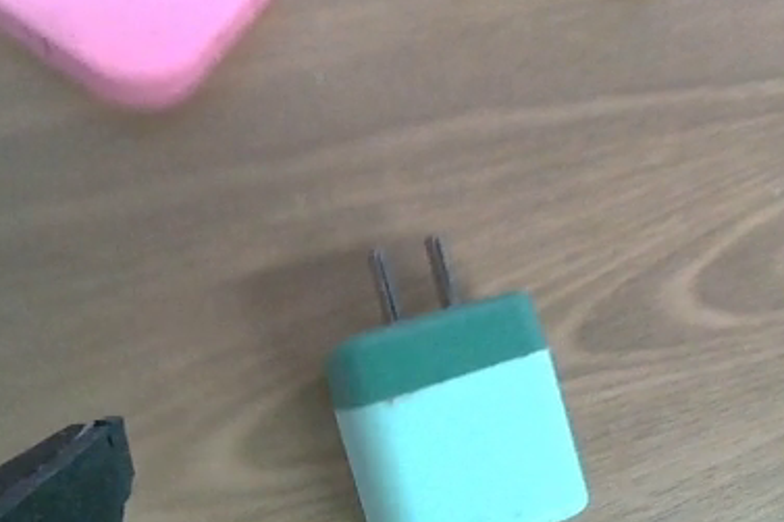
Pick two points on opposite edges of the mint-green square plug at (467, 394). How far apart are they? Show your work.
Actual size ≈ 4.3 cm
Opposite edges: (340, 431), (554, 370)
Size in pixels = sqrt((554 - 340)^2 + (431 - 370)^2) = 223 px
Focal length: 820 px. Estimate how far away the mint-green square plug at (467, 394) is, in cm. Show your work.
Depth = focal length * actual size / size in pixels = 820 * 4.3 / 223 = 15.8 cm
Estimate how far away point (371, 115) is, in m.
0.194
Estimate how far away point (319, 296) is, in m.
0.177
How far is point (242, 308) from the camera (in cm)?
17.1
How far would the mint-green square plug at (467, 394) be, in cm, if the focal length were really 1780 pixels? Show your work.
Depth = focal length * actual size / size in pixels = 1780 * 4.3 / 223 = 34.3 cm
